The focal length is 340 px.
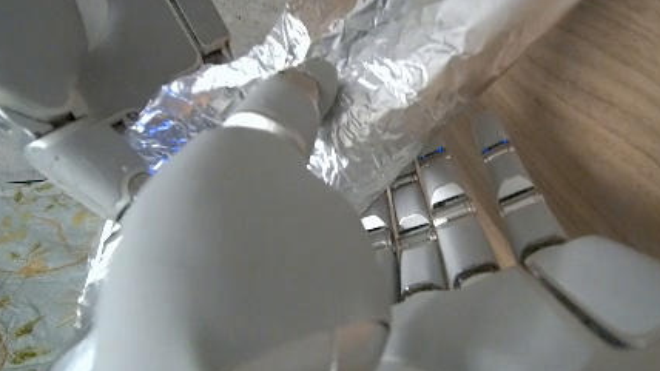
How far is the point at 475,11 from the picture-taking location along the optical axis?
0.099 meters

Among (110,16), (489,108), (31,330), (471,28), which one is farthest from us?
(31,330)

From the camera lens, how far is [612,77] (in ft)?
0.514

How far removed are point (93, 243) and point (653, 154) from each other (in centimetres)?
84.0

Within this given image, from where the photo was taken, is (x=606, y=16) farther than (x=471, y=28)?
Yes

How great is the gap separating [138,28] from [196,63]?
0.025 meters

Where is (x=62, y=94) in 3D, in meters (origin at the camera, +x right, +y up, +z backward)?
(-0.088, 0.028, -0.132)

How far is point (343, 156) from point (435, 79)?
3.6cm

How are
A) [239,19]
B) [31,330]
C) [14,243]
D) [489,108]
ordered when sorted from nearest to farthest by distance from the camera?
[489,108] → [31,330] → [14,243] → [239,19]

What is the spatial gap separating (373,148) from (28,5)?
0.403ft

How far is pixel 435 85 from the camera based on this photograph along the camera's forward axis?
0.103 metres

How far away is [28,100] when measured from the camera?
0.416ft

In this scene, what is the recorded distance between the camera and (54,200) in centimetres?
80.7

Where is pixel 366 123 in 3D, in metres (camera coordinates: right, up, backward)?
(0.012, 0.018, -0.109)

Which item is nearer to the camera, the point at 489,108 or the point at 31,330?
the point at 489,108

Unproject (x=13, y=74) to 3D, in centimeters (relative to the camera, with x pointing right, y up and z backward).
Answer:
(-9.8, 3.2, -12.6)

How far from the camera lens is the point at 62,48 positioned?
0.136m

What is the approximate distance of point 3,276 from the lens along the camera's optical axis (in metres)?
0.647

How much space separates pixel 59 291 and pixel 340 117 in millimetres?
706

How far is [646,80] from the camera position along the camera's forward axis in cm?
14.2

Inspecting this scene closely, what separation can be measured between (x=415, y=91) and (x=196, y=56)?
0.406 ft

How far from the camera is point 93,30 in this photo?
6.05 inches

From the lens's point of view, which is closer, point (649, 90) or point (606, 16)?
point (649, 90)
